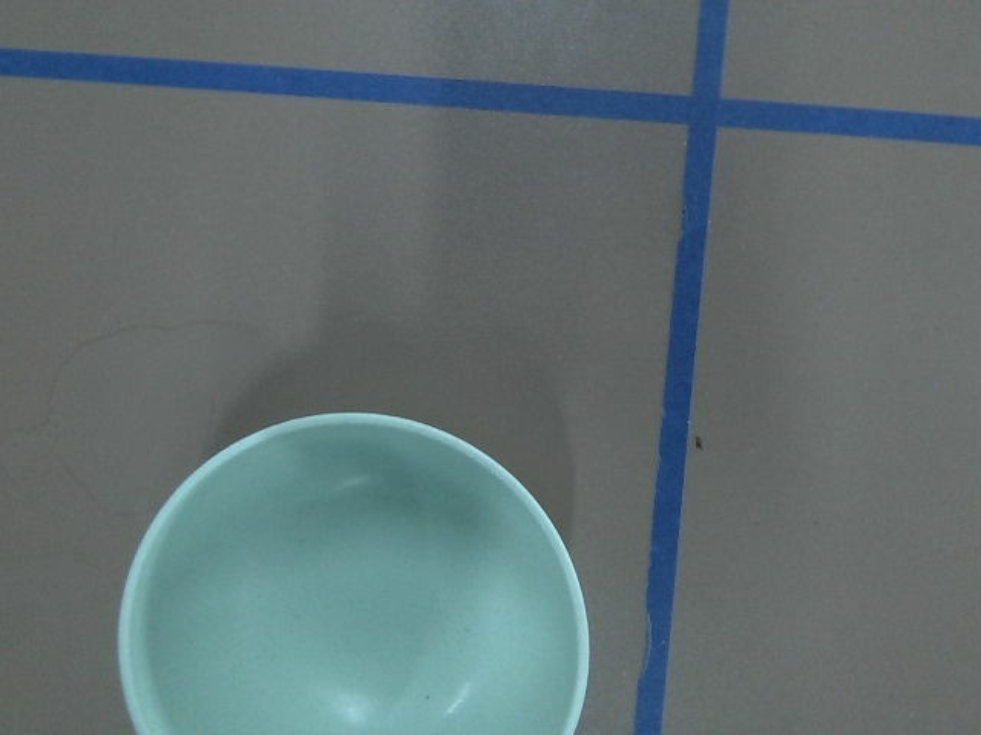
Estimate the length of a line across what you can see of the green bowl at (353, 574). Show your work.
Real size ~ 12.6 cm
Edges: (129, 574), (574, 574)
Size in pixels = 574 - 129 = 445 px
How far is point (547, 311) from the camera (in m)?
0.255
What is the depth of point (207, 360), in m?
0.258
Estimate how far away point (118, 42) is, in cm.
25.6
